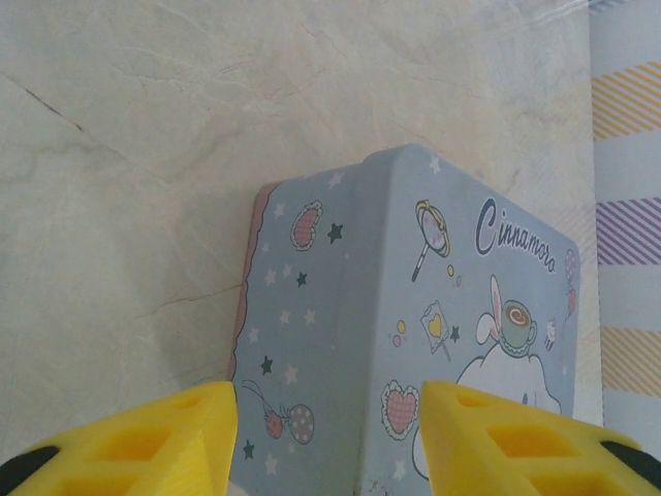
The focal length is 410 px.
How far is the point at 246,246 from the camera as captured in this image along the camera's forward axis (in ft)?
0.55

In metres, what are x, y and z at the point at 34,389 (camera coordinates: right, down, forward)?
(-0.086, 0.042, 0.119)

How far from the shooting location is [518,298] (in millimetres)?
169

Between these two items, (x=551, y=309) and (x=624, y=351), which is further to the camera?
(x=624, y=351)

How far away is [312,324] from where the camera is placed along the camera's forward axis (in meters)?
0.13

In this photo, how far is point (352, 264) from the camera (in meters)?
0.12

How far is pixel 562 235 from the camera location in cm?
20.2

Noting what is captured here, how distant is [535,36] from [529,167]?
135 millimetres

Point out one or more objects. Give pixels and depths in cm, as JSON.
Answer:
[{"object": "tin", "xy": [341, 269], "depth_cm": 12.2}]

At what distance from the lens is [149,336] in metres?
0.14

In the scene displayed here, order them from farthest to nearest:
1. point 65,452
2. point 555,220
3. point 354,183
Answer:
1. point 555,220
2. point 354,183
3. point 65,452

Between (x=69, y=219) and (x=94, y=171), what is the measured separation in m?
0.02

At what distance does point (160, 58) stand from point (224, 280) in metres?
0.09

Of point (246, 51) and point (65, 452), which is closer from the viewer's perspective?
point (65, 452)

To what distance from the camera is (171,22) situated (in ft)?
0.49

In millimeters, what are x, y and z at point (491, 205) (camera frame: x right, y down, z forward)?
(63, -17, 153)

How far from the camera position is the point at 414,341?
119 mm
